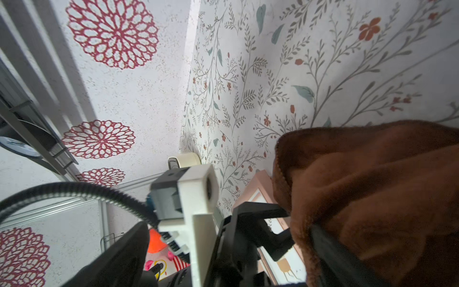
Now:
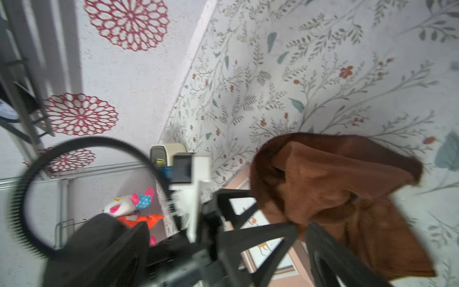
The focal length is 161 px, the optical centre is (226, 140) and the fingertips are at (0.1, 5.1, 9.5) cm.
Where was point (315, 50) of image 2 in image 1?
[318, 11]
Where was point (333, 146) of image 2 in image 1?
[369, 142]
